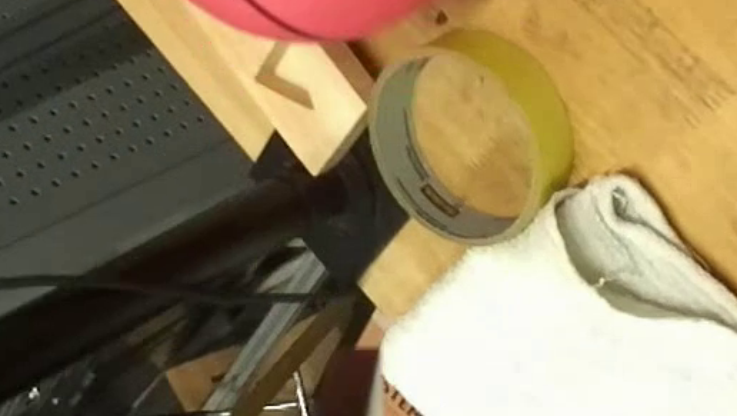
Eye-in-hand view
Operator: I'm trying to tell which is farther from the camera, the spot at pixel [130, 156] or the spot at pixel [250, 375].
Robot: The farther one is the spot at pixel [250, 375].
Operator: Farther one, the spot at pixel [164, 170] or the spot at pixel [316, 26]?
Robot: The spot at pixel [164, 170] is farther.
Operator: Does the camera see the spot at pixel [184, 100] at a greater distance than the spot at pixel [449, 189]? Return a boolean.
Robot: true
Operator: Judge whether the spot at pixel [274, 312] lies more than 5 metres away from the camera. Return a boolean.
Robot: false
